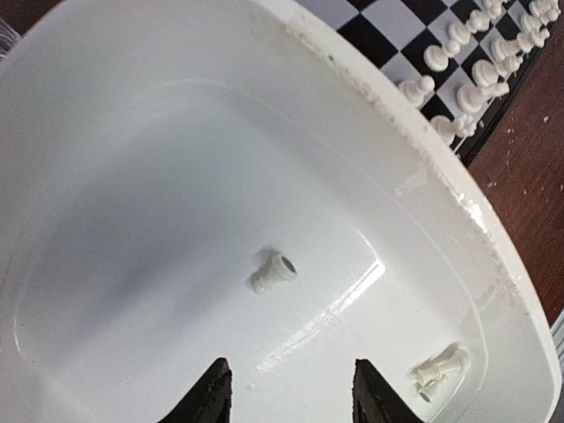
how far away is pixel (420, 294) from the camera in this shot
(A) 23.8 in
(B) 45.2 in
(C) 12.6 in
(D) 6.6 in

D

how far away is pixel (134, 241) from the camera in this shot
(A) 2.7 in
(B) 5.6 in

B

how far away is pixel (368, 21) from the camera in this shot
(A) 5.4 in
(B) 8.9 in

A

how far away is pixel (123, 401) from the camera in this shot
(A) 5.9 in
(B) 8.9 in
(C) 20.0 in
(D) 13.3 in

A

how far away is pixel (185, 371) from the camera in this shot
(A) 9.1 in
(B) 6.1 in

B

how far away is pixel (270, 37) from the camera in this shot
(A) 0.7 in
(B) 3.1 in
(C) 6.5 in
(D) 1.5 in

B

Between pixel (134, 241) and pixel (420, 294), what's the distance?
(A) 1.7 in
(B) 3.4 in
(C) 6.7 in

C

